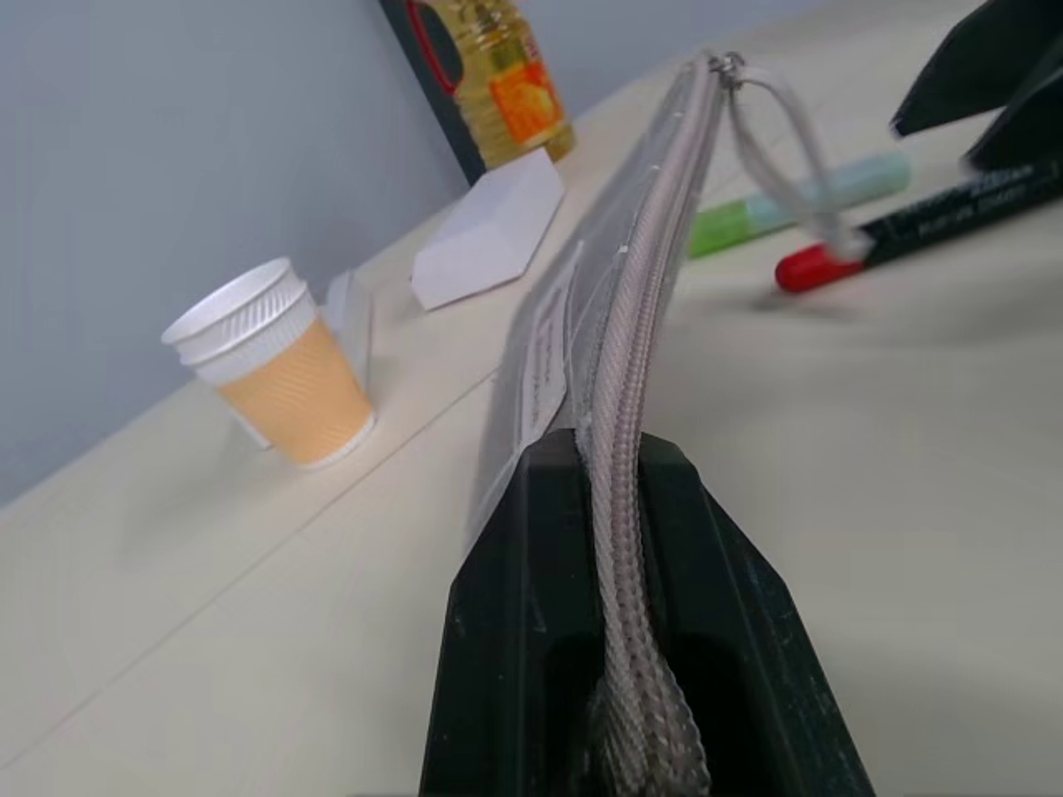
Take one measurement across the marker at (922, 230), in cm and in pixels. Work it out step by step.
Real span ≈ 1.7 cm
Edge pixels: (913, 206), (928, 244)
Span in the image = √((928 − 913)² + (244 − 206)²) = 41 px
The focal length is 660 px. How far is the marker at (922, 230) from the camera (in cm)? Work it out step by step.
Distance = focal length × real span ÷ span in the image = 660 × 1.7 ÷ 41 = 27.4 cm
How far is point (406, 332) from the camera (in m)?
0.47
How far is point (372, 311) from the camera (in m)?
0.54
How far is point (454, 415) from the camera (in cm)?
33.8
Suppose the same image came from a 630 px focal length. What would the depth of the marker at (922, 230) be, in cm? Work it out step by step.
Distance = focal length × real span ÷ span in the image = 630 × 1.7 ÷ 41 = 26.1 cm
